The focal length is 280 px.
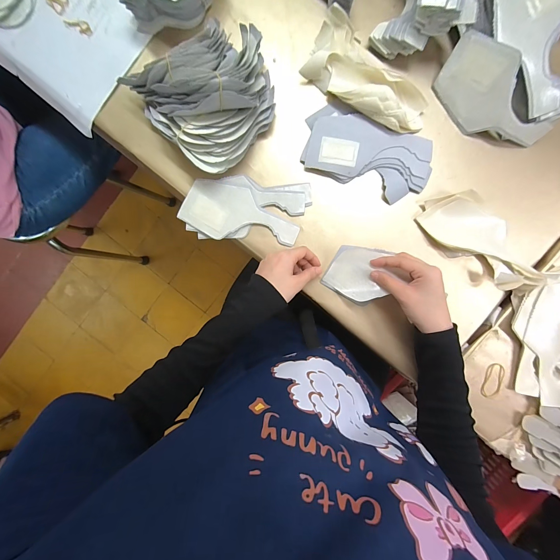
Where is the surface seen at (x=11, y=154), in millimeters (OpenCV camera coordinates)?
(-514, -241, 533)

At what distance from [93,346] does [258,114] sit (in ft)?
4.02

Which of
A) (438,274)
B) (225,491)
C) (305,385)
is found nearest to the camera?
(225,491)

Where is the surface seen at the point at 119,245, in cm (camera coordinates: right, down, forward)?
(-65.5, -14.2, 113.6)

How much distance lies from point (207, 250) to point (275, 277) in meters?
0.86

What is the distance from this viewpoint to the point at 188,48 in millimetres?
356

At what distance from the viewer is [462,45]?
14.43 inches

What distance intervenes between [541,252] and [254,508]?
1.663ft

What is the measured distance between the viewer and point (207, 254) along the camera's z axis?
116.0cm

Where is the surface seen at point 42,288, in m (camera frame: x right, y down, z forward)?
(-1.060, 0.039, 1.243)

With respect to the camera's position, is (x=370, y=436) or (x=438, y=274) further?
(x=438, y=274)

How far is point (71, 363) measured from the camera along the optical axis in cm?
118.8

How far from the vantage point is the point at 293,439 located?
0.687 ft

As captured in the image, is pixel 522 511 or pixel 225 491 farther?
pixel 522 511

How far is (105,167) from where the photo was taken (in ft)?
2.10

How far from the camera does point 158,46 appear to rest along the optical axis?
424 mm

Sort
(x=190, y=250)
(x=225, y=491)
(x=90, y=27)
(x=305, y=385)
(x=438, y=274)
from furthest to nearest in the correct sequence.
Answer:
1. (x=190, y=250)
2. (x=90, y=27)
3. (x=438, y=274)
4. (x=305, y=385)
5. (x=225, y=491)

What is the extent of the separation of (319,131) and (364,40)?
0.15 meters

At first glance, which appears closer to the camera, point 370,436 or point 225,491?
point 225,491

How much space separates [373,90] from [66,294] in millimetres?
1293

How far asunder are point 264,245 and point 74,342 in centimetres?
115.9

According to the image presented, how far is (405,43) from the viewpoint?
14.92 inches

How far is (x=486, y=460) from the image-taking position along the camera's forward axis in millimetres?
727
